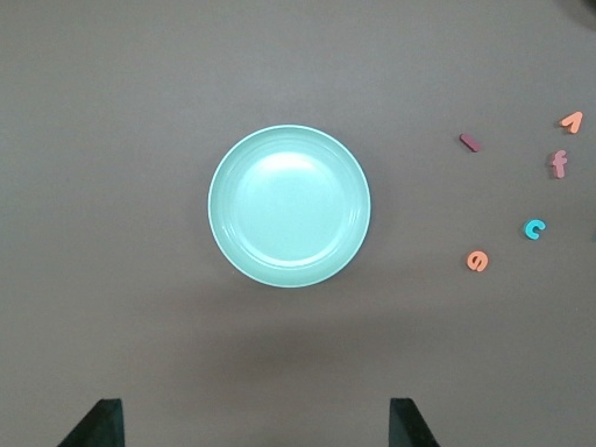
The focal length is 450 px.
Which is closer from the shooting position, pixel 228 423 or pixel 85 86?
pixel 85 86

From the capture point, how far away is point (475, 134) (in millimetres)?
564

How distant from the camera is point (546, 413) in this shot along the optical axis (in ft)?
1.98

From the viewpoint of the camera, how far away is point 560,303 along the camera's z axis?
0.59m

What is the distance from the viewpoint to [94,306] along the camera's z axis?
1.923 feet

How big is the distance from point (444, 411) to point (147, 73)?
22.97 inches

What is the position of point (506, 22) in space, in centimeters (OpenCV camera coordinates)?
(24.9, -24.0, 54.9)

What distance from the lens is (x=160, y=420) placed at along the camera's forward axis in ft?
1.98

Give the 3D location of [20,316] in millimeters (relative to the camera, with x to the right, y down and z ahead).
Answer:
(-373, 124, 588)

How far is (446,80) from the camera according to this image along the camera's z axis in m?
0.56

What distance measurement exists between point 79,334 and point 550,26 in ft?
2.32

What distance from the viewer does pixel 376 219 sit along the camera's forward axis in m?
0.57

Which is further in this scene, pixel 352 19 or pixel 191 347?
pixel 191 347

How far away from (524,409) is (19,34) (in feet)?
2.65

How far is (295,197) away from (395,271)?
16.1 cm

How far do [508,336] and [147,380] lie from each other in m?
0.48

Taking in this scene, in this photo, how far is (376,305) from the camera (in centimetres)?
58.7

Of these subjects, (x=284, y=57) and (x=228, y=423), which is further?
(x=228, y=423)

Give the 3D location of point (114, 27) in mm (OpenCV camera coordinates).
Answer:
(-223, -239, 548)

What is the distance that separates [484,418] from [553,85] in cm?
43.8

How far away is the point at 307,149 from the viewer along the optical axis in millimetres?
557
